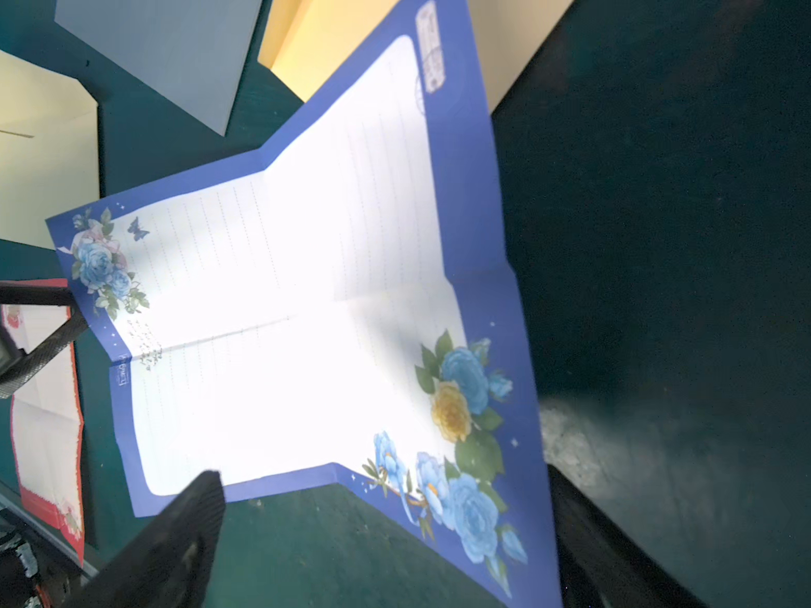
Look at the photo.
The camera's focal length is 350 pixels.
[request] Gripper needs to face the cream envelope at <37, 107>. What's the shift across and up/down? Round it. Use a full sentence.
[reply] The end effector points straight at the cream envelope at <37, 107> after shifting 28 cm left and 9 cm up.
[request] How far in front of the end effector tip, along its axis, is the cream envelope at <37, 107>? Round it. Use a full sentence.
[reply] Counting only the direction the gripper points, the cream envelope at <37, 107> is ahead of the jaw tips by 27 cm.
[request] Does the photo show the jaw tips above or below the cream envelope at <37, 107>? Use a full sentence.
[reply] The jaw tips appear below the cream envelope at <37, 107> in the photo.
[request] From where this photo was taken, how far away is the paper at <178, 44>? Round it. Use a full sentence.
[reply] The estimated depth of the paper at <178, 44> from the camera is 21 cm.
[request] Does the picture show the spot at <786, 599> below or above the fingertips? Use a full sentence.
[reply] In the picture, the spot at <786, 599> is below the fingertips.
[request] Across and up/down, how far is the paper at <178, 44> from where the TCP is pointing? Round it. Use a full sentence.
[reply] The planar move that aligns the end effector with the paper at <178, 44> is 11 cm left and 12 cm up.
